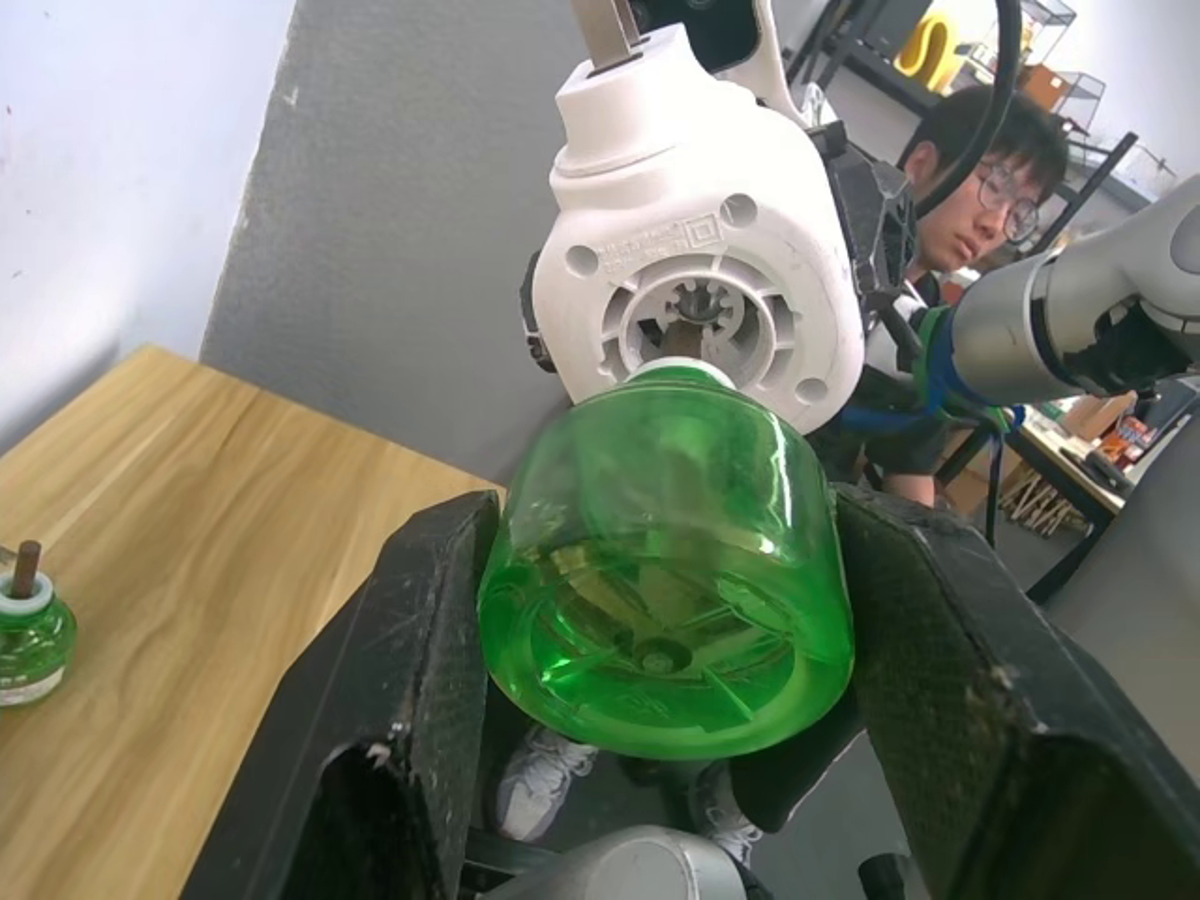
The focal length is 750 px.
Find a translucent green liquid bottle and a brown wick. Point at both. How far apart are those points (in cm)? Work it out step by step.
Translucent green liquid bottle: at (664, 563), depth ≈ 7.8 cm
Brown wick: at (27, 569), depth ≈ 30.4 cm
Offset across the image ≈ 24.1 cm
Depth offset = 30.4 - 7.8 = 22.6 cm
Straight-line distance = sqrt(offset across the image^2 + depth offset^2) = sqrt(24.1^2 + 22.6^2) = 33.0 cm
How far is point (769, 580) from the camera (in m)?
0.077
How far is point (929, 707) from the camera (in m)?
0.070
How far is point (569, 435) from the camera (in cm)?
9.6
